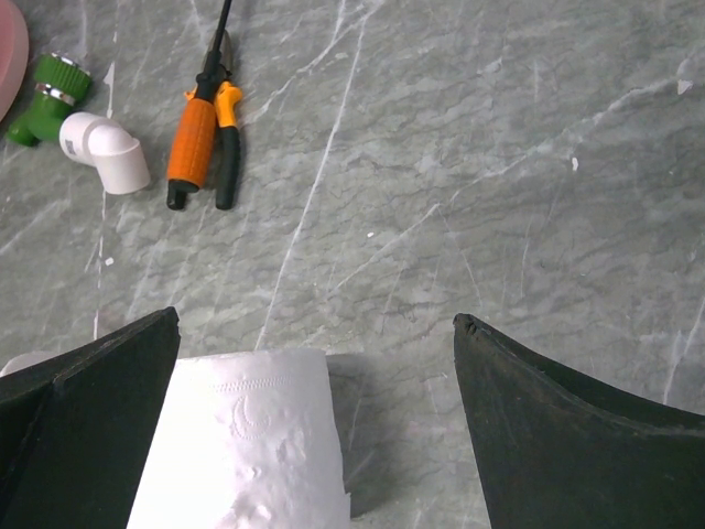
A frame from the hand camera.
**Depth reading at the point at (270, 373), in cm?**
21.3

**Checking: how far is the point at (340, 486) from the point at (218, 421), in cm?**
7.8

**how far is it the point at (433, 126) to the point at (413, 304)
Answer in cm.**
11.8

